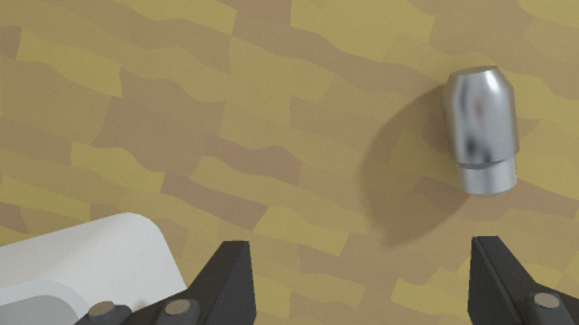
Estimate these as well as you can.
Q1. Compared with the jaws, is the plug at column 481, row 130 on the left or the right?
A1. right

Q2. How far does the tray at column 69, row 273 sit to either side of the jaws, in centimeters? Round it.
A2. 9 cm to the left

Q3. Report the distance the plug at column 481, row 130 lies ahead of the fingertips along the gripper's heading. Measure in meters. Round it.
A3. around 0.02 m

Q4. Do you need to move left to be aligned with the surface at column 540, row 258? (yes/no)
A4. no

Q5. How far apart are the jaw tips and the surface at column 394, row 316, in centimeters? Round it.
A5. around 7 cm

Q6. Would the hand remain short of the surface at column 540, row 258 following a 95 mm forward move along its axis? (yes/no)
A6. no

